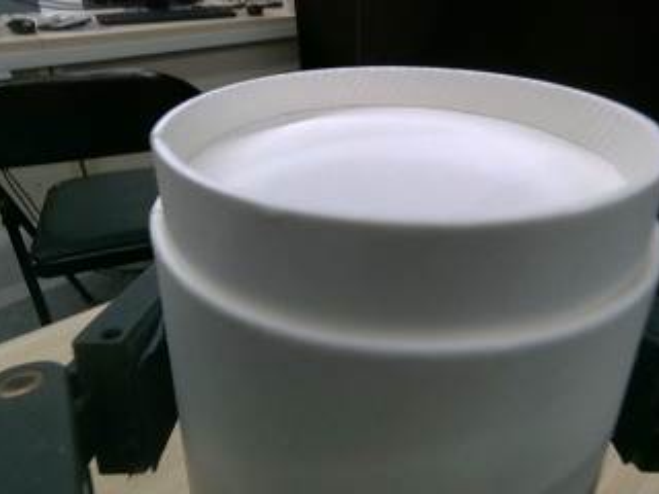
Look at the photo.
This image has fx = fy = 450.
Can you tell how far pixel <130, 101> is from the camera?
78.0 centimeters
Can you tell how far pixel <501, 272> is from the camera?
4.3 centimeters
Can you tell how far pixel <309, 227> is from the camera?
4.2 centimeters
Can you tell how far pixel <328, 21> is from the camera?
127.2 centimeters
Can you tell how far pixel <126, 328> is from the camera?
6.9 centimeters
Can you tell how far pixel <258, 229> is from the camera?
4.4 centimeters
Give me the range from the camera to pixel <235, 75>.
149.3 centimeters
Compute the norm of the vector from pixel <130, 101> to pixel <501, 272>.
86.2 centimeters
